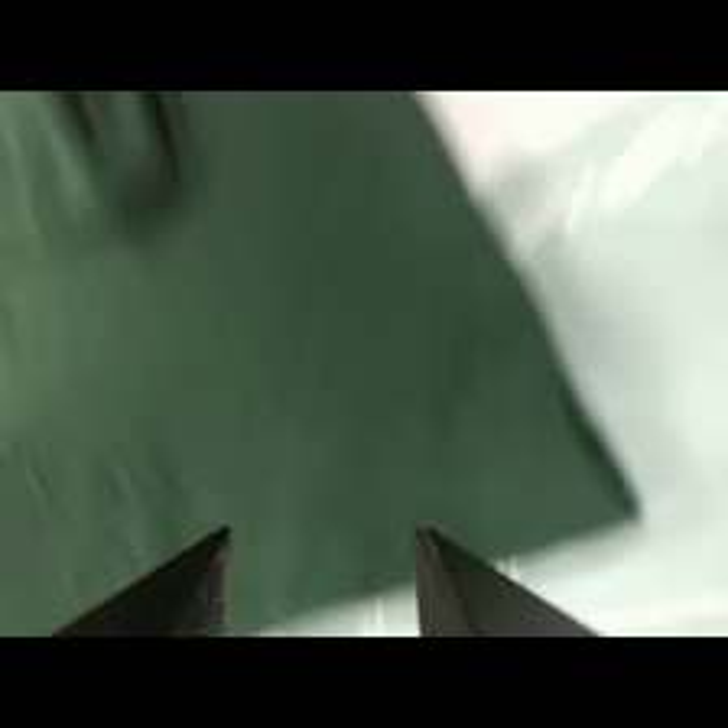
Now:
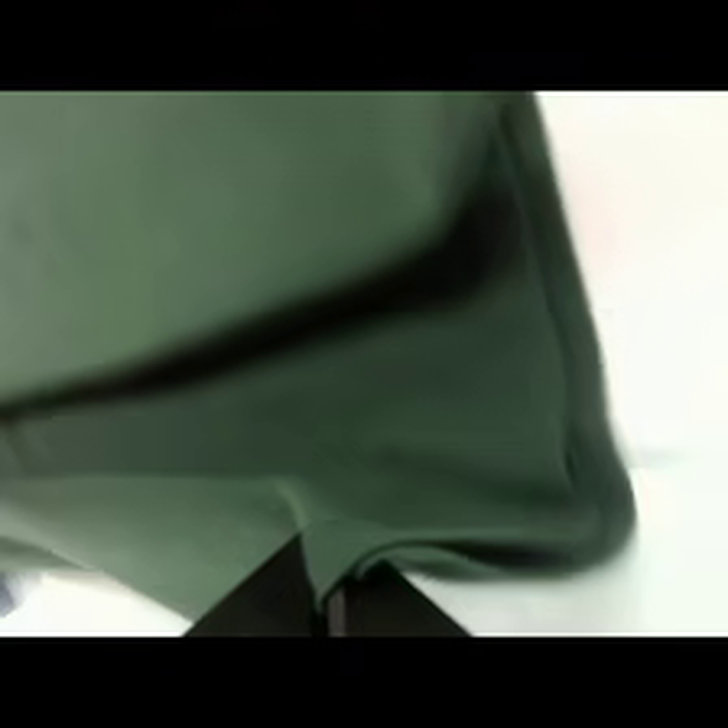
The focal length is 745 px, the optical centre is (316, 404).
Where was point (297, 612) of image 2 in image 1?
on the gripper
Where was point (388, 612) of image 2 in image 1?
on the gripper
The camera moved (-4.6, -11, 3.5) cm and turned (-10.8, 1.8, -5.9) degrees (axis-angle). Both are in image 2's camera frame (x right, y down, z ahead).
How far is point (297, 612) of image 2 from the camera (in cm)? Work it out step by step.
In image 1: it moves with the camera, so can't triangulate
Depth ~ 14.4 cm
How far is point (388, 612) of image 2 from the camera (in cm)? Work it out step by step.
In image 1: it moves with the camera, so can't triangulate
Depth ~ 14.1 cm
